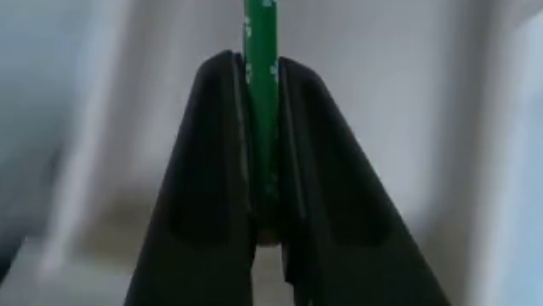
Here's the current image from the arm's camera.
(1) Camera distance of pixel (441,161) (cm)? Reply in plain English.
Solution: The range from the camera to pixel (441,161) is 57.3cm.
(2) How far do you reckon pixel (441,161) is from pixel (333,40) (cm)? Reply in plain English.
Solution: Pixel (441,161) and pixel (333,40) are 16.0cm apart.
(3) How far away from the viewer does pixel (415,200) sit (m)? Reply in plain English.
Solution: Measured from the camera, pixel (415,200) is 0.576m away.
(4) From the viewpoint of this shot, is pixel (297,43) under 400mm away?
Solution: No.
